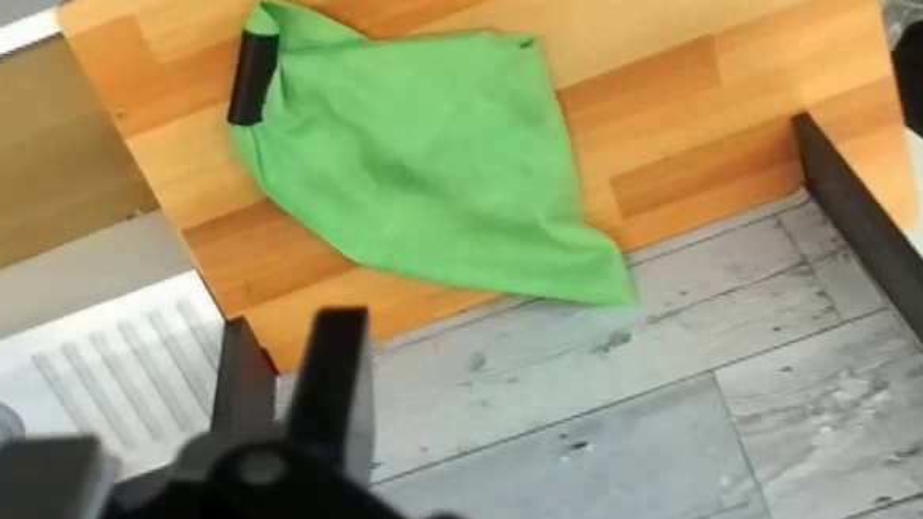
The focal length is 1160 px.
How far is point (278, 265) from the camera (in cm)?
65.5
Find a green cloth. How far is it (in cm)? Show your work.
Position in the image: (406, 146)
Opposite edges: (422, 279), (457, 34)
Apparent span = √((457 − 422)² + (279 − 34)²) = 247 px
Actual span ≈ 12.5 cm
Depth = focal length × actual span / apparent span = 1160 × 12.5 / 247 = 58.7 cm
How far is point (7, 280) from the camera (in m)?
0.76
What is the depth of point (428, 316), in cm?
66.1
